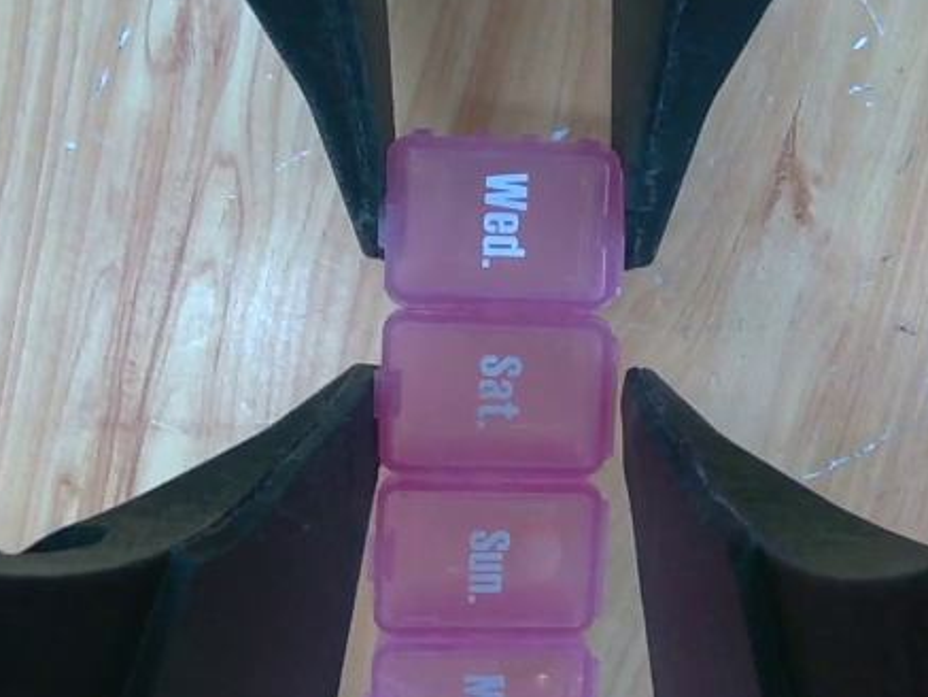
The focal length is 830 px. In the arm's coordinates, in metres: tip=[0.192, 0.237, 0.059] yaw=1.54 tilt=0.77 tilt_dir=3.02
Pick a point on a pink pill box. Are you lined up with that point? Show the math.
Pink pill box: at (489, 217)
Spot straight below the gripper: (501, 390)
Error right in the picture ≈ -0.002 m
Error up in the picture ≈ 0.031 m
Picture right, in the arm's axes = (cos(yaw), sin(yaw)) = (cos(1.54), sin(1.54)) = (0.031, 1.000)
Picture up, in the arm's axes = (-sin(yaw), cos(yaw)) = (-1.000, 0.031)
Move = error right × picture right + error up × picture up = -0.002 × (0.031, 1.000) + 0.031 × (-1.000, 0.031) = (-0.031, -0.001) m
Target = tip + move = (0.192, 0.237) + (-0.031, -0.001) = (0.161, 0.236) m
Distance to move = √((-0.031)² + (-0.001)²) = 0.031 m
Lined up (within 0.02 m)? 0.031 ≥ 0.02, so no
